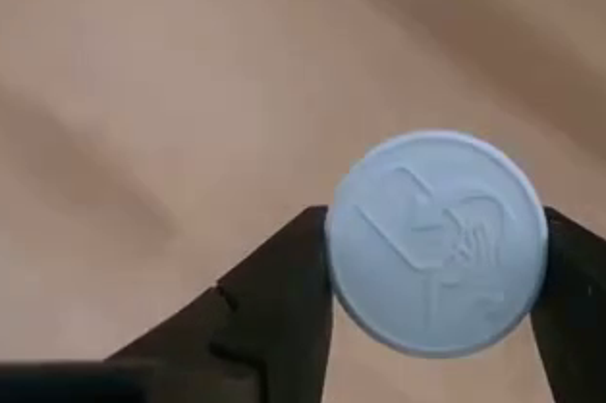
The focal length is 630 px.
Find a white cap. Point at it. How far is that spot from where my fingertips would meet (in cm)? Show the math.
Where the fingertips would meet: pixel (437, 231), depth ≈ 10.9 cm
White cap: pixel (439, 241), depth ≈ 8.9 cm
Forward = object depth − fingertip depth = 8.9 − 10.9 = -2.0 cm
Right of the fingertips ≈ -0.2 cm
Down from the fingertips ≈ -0.2 cm
Straight-line distance = √(forward² + right² + down²) = √((-2.0)² + (-0.2)² + (-0.2)²) = 2.0 cm
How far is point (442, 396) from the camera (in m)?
0.235
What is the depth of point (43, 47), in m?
0.233
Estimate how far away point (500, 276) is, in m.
0.089
